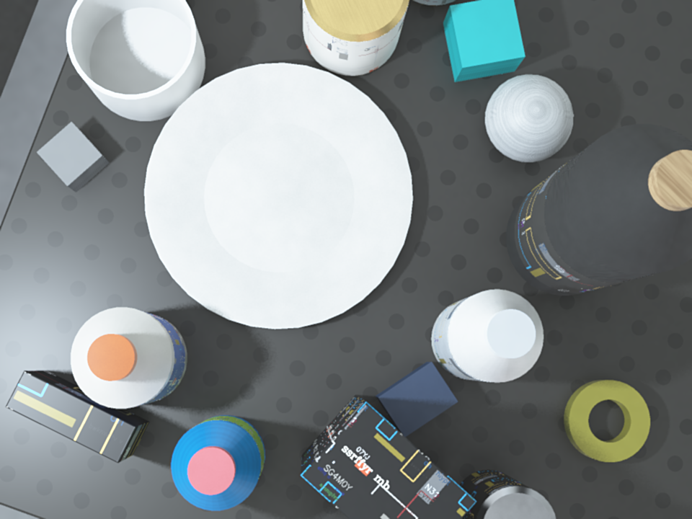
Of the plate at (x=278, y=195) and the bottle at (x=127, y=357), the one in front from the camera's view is the bottle.
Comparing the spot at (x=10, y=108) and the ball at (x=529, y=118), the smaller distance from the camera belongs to the ball at (x=529, y=118).
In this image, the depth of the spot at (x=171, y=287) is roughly 37.2 inches.
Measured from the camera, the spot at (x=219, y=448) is 31.6 inches away.
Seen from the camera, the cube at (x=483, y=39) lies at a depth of 36.2 inches.
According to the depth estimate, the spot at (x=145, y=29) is 37.7 inches from the camera.
